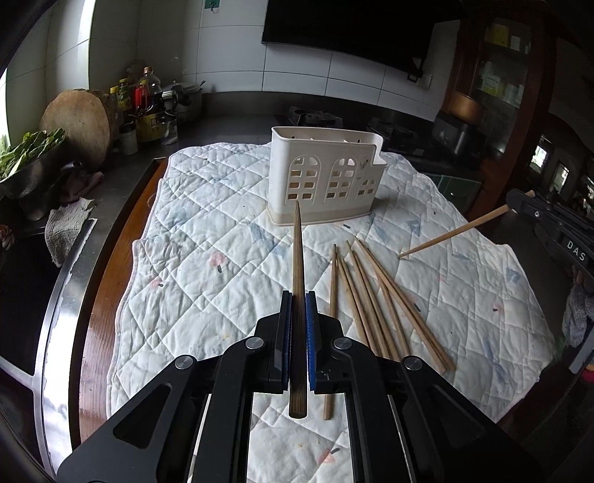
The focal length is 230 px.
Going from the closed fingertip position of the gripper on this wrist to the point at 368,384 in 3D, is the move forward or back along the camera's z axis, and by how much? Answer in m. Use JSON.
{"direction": "back", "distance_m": 0.078}

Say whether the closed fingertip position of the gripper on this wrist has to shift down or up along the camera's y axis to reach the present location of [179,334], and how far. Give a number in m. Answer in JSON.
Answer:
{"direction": "down", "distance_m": 0.069}

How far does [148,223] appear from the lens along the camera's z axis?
0.334 metres

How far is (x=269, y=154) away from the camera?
1.839 ft

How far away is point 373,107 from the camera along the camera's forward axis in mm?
1084

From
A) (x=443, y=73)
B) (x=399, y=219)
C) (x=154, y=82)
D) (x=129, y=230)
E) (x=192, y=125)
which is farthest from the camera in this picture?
(x=443, y=73)

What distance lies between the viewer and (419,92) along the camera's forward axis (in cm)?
105.7

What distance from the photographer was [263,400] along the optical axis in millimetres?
177

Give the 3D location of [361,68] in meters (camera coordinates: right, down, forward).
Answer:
(0.325, -0.907, 0.931)

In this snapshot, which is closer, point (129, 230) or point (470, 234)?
point (129, 230)

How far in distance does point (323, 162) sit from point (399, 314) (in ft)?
0.744

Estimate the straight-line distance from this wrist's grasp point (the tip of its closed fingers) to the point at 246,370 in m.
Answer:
0.073

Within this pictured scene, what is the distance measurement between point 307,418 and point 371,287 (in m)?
0.186

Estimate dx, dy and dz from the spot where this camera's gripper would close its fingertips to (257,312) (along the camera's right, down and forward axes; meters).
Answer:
(-0.047, 0.047, 0.118)

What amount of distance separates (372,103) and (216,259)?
4.081 ft

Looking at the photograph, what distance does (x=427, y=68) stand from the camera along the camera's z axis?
940 mm

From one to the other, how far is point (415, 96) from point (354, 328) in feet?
4.756

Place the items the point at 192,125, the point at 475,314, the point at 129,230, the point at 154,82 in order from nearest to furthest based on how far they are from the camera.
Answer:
1. the point at 475,314
2. the point at 129,230
3. the point at 154,82
4. the point at 192,125

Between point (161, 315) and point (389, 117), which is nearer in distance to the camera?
point (161, 315)

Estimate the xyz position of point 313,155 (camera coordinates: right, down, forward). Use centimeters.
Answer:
(1.8, -11.3, 29.1)

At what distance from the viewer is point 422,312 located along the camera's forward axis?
0.881 ft

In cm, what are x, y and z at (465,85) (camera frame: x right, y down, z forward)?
(105.5, -98.3, 90.5)

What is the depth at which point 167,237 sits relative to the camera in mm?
303

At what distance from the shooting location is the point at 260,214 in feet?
1.242

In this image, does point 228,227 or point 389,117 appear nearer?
point 228,227

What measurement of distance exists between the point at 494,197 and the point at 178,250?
1.436 metres

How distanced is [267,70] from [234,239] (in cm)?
97.5
